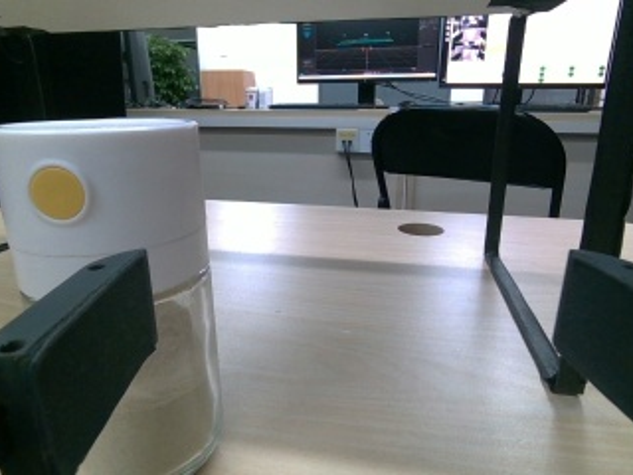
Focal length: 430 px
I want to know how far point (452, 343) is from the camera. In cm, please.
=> 27.6
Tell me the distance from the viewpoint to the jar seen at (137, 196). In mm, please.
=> 125
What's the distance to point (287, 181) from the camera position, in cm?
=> 169.1
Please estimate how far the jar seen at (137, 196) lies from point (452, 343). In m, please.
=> 0.220
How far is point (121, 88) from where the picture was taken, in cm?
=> 141.1
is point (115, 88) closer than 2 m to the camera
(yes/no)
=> yes
